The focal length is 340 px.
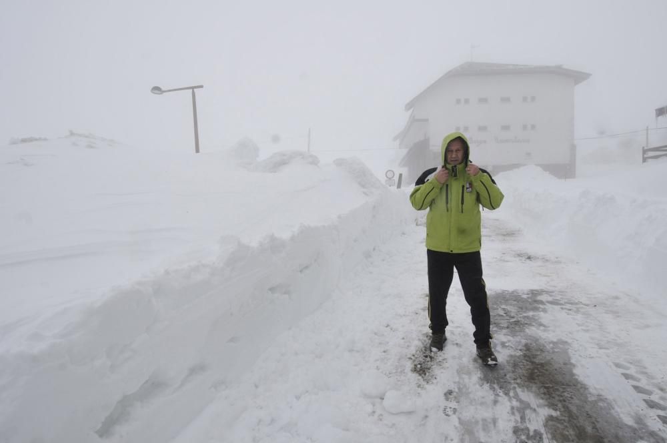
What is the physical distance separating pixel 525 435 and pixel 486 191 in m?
1.84

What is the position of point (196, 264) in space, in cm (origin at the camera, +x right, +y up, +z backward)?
(-107, -34, -266)

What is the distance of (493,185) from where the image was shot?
307 centimetres

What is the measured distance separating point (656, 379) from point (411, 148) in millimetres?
37859

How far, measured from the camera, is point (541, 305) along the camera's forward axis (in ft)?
13.7

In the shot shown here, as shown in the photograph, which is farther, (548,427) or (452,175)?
(452,175)

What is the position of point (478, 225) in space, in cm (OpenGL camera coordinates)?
(131, -4, -309)

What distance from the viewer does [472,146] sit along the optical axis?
33.1 m

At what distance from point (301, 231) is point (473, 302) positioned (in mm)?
2124

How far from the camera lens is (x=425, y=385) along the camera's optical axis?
2.75 meters

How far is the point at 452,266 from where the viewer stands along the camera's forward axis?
3.24 meters

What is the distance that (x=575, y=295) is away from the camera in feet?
14.4

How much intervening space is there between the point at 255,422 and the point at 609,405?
2.51 m

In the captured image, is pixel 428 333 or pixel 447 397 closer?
pixel 447 397

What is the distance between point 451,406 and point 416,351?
0.79 m

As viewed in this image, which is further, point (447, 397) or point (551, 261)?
point (551, 261)

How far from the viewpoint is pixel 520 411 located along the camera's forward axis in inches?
95.2

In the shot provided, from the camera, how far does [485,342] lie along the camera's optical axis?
3041mm

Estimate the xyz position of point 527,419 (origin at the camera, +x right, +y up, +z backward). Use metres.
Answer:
(1.33, -1.36, -2.34)

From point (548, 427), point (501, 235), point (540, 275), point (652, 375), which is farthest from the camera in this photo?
point (501, 235)

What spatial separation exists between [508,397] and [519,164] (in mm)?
35907

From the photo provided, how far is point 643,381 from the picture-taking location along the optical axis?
262cm

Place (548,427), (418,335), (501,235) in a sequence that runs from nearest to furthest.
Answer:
(548,427) < (418,335) < (501,235)
